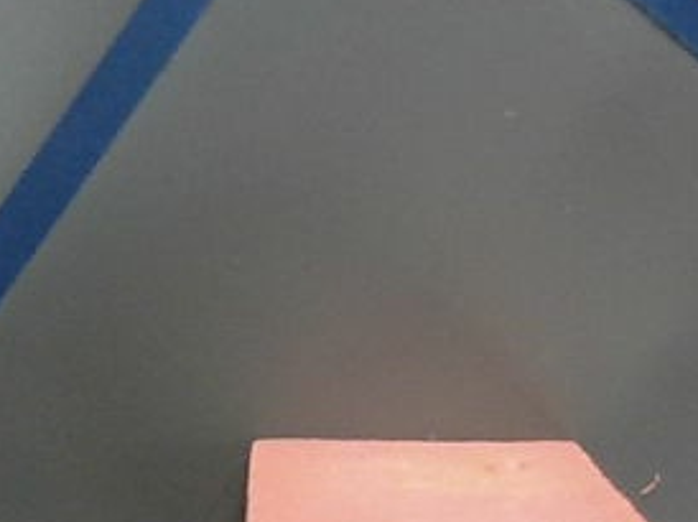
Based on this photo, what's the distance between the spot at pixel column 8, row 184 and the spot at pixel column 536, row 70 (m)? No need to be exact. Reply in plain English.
The estimated distance from the spot at pixel column 536, row 70 to the spot at pixel column 8, row 184 is 0.10 m.
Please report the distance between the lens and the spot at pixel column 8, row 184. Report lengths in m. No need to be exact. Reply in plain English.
From the lens, the spot at pixel column 8, row 184 is about 0.22 m away.
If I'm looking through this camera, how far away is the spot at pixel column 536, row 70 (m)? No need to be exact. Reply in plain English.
From the lens, the spot at pixel column 536, row 70 is about 0.22 m away.
